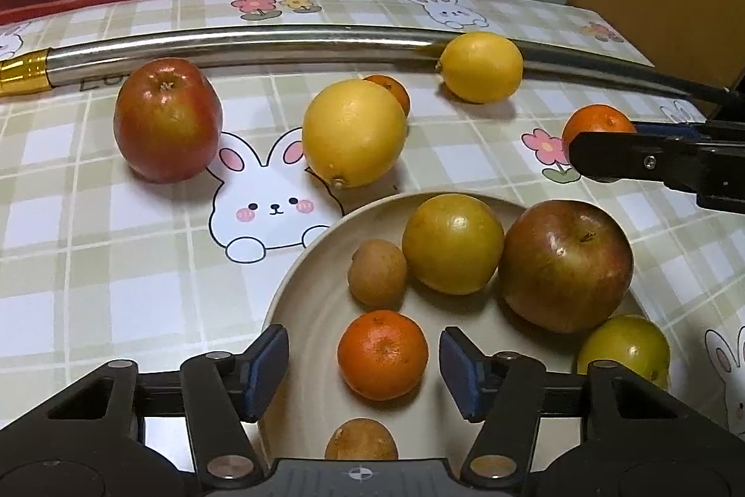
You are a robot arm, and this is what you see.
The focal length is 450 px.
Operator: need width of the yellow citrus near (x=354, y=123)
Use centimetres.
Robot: ~5.3 centimetres
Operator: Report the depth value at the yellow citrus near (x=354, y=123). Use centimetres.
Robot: ~21.4 centimetres
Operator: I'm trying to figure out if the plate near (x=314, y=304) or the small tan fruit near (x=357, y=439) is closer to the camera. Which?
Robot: The small tan fruit
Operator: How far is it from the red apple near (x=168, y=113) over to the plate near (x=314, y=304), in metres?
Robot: ~0.113 metres
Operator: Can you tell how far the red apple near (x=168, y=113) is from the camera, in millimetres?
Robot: ~193 millimetres
